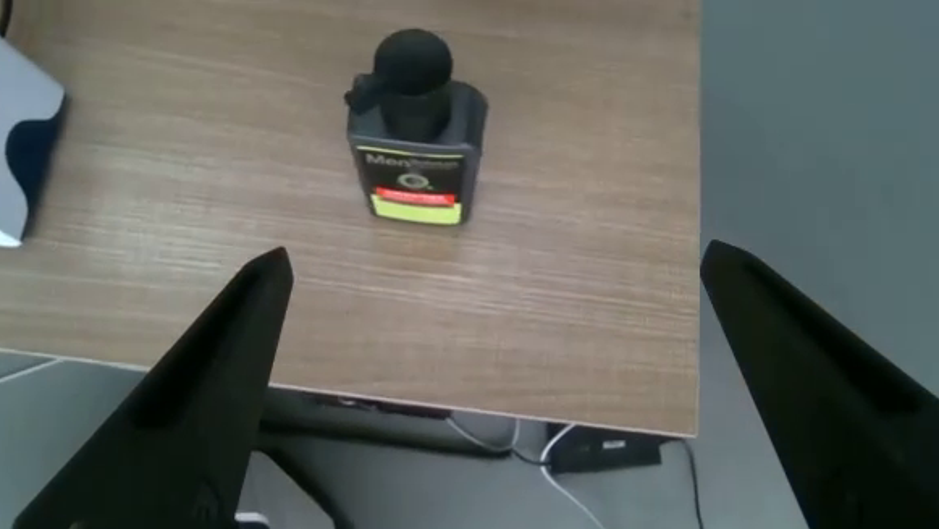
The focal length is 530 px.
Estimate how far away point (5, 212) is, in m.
0.30
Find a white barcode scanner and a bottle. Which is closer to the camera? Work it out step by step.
White barcode scanner: at (4, 99), depth ≈ 29.5 cm
Bottle: at (416, 122), depth ≈ 22.5 cm
Depths: 22.5 < 29.5
Closer: bottle
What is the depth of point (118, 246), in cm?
32.3
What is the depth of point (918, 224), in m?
1.18
